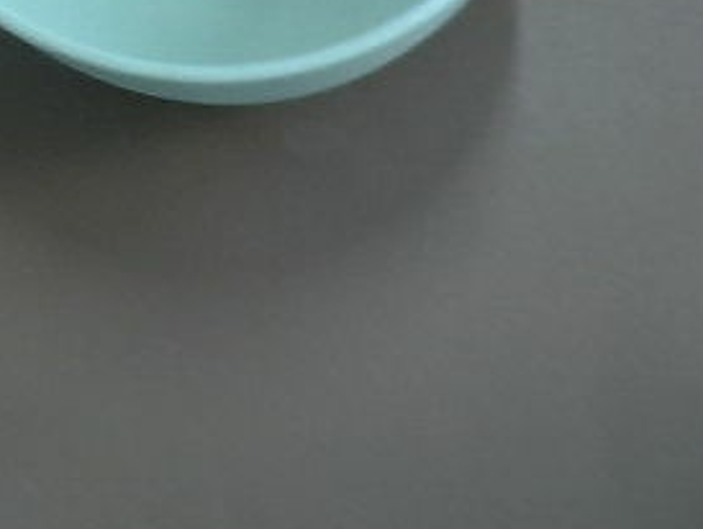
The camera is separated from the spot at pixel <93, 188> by 27 cm.
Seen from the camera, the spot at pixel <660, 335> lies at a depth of 26 cm.
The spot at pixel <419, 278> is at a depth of 26 cm.
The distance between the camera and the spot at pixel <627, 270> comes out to 26 cm.
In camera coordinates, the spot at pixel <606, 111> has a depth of 27 cm.
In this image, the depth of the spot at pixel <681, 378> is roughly 25 cm.
